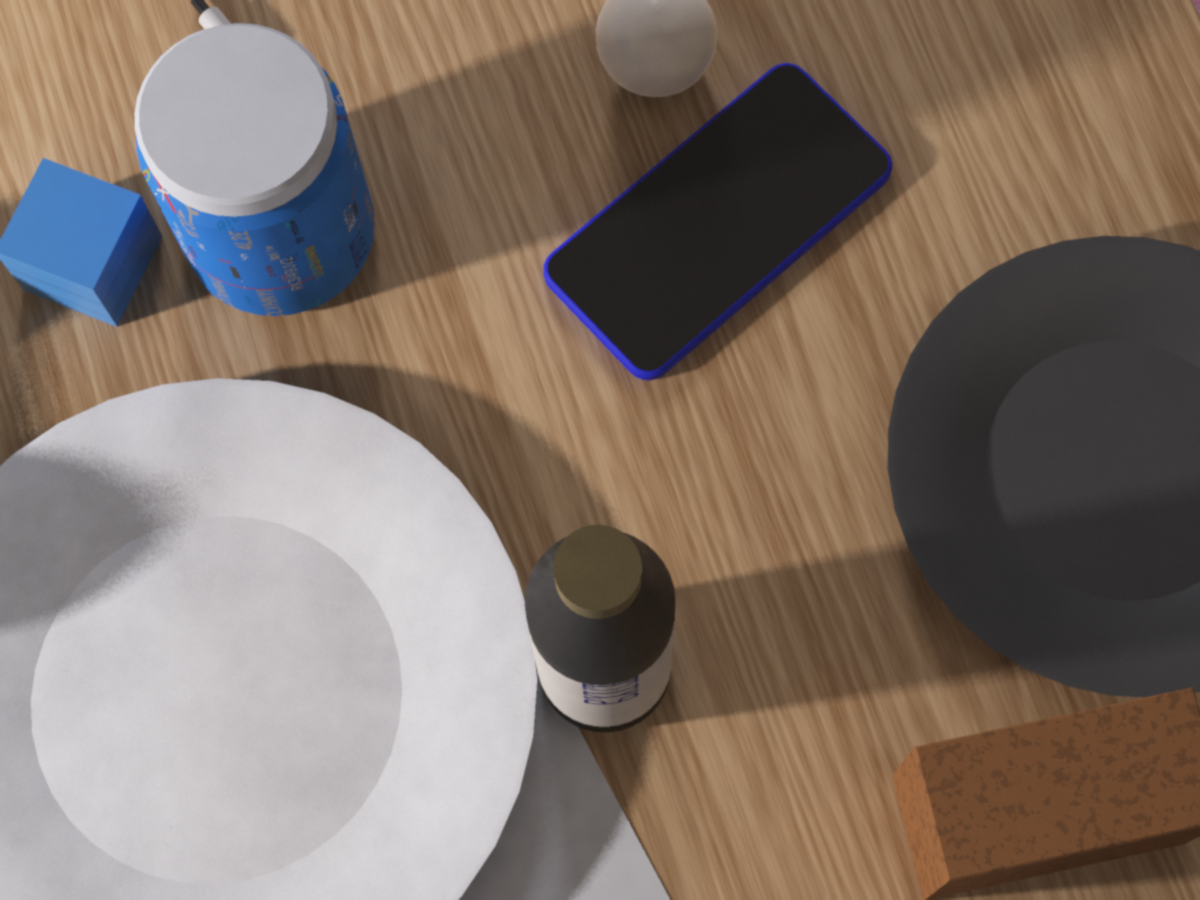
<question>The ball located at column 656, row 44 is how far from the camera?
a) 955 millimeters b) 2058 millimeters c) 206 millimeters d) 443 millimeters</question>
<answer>a</answer>
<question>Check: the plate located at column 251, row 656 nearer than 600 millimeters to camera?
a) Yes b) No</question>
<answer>b</answer>
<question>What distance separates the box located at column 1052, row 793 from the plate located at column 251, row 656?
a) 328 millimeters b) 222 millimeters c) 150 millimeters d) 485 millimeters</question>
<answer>a</answer>
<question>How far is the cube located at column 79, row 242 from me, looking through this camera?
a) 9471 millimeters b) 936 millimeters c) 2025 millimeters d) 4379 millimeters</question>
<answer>b</answer>
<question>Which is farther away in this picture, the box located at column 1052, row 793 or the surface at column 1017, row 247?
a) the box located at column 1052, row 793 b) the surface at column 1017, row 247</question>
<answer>b</answer>
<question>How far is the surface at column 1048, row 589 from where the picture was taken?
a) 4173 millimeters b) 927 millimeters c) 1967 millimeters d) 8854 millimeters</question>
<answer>b</answer>
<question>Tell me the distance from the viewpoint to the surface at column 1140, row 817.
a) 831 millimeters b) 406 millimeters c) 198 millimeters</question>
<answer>a</answer>
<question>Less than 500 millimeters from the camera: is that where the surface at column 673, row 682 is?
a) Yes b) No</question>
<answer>b</answer>
